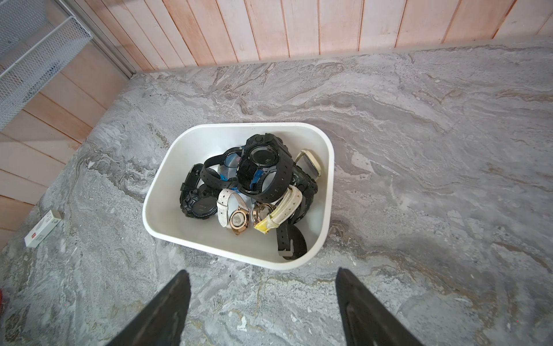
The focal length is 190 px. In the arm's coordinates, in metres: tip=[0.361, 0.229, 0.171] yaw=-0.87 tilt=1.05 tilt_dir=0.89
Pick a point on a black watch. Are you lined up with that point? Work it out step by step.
Black watch: at (198, 198)
Where the gripper would land if lowered straight down: (308, 292)
Gap right in the image ≈ -0.128 m
Gap up in the image ≈ 0.101 m
Image right, in the arm's axes = (cos(yaw), sin(yaw)) = (cos(-0.87), sin(-0.87)) = (0.645, -0.764)
Image up, in the arm's axes = (-sin(yaw), cos(yaw)) = (0.764, 0.645)
Move = gap right × image right + gap up × image up = -0.128 × (0.645, -0.764) + 0.101 × (0.764, 0.645) = (-0.005, 0.163) m
Target = tip + move = (0.361, 0.229) + (-0.005, 0.163) = (0.356, 0.392) m
Length of the move = √((-0.005)² + 0.163²) = 0.163 m
Lined up (within 0.02 m)? 0.163 ≥ 0.02, so no
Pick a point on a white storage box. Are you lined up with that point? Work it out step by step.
White storage box: at (206, 141)
Where the gripper would land if lowered straight down: (308, 292)
Gap right in the image ≈ -0.141 m
Gap up in the image ≈ 0.204 m
Image right, in the arm's axes = (cos(yaw), sin(yaw)) = (cos(-0.87), sin(-0.87)) = (0.645, -0.764)
Image up, in the arm's axes = (-sin(yaw), cos(yaw)) = (0.764, 0.645)
Move = gap right × image right + gap up × image up = -0.141 × (0.645, -0.764) + 0.204 × (0.764, 0.645) = (0.065, 0.239) m
Target = tip + move = (0.361, 0.229) + (0.065, 0.239) = (0.426, 0.468) m
Length of the move = √(0.065² + 0.239²) = 0.248 m
Lined up (within 0.02 m)? 0.248 ≥ 0.02, so no
